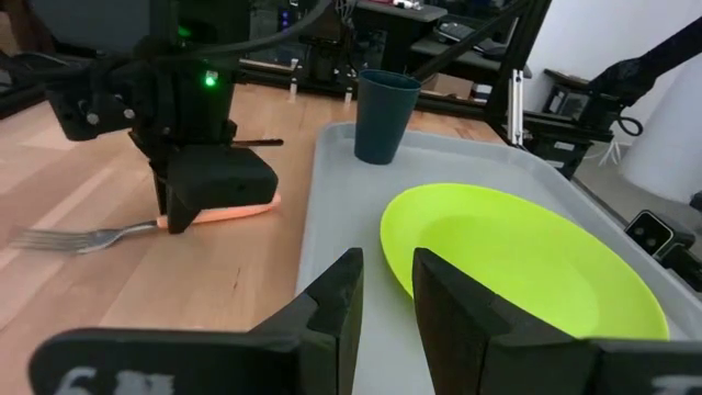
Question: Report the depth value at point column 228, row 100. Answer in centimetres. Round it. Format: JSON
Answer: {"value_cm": 26}

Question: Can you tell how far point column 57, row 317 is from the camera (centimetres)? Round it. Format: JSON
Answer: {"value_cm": 22}

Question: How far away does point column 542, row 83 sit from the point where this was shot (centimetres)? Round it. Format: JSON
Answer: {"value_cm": 275}

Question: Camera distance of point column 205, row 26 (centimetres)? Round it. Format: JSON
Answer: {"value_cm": 19}

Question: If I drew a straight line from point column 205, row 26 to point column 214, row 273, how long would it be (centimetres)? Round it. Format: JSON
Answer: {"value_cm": 18}

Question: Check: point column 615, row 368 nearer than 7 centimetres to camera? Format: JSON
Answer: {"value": true}

